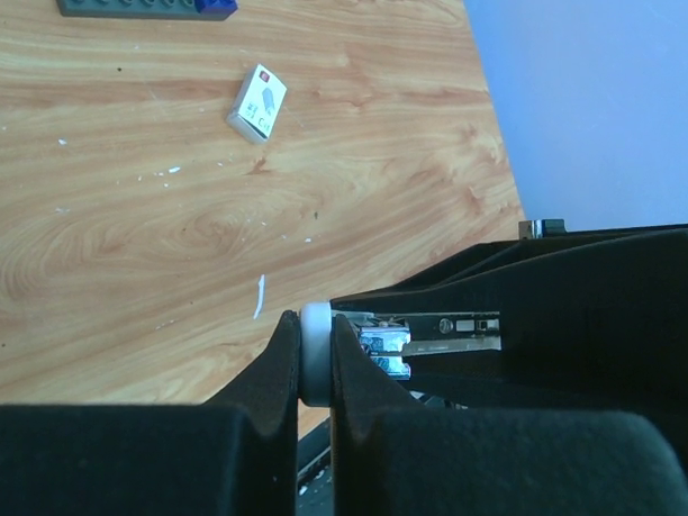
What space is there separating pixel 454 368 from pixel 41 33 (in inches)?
11.22

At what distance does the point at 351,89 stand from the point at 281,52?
92 millimetres

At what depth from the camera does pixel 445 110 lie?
63.2 centimetres

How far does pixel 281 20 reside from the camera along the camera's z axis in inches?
16.64

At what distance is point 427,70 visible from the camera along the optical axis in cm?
61.5

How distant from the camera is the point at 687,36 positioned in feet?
2.10

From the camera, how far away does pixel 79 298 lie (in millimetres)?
258

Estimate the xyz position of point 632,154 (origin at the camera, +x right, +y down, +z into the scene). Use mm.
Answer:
(409, -147, 708)

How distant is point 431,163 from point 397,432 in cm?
56.8

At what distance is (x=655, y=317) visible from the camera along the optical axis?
0.445 feet

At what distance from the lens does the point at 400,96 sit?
21.76 inches

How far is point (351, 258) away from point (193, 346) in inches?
6.97

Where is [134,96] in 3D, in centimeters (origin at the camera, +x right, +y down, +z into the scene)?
(-13.5, -10.4, 30.4)

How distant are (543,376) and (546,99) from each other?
697 millimetres

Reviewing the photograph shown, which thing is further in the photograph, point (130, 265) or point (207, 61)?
point (207, 61)

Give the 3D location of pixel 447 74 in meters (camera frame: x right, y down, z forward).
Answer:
(0.137, -0.244, 0.654)

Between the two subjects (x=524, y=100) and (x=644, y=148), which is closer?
(x=644, y=148)

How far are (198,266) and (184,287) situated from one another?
0.02 metres

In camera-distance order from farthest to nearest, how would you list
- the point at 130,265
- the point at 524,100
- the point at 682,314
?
the point at 524,100, the point at 130,265, the point at 682,314

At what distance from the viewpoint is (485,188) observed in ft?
2.23

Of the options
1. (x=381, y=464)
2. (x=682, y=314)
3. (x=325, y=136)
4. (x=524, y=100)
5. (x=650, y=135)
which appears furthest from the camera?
(x=524, y=100)

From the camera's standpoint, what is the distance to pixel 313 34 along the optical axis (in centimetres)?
45.3

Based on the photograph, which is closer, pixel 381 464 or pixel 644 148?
pixel 381 464
